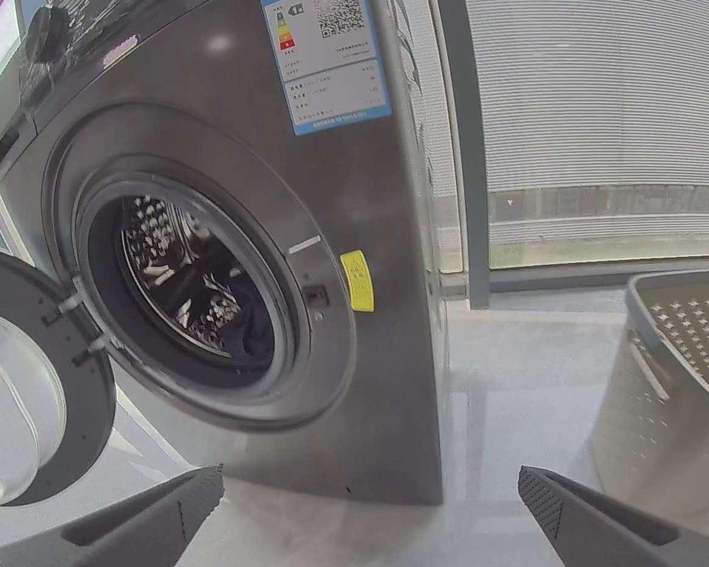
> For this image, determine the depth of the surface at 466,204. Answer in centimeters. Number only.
82.4
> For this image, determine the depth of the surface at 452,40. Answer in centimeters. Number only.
62.9
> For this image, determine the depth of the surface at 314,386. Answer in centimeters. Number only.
36.2
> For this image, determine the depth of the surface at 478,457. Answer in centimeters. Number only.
55.0
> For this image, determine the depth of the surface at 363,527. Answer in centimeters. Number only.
48.0
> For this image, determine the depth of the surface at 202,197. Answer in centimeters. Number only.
26.4
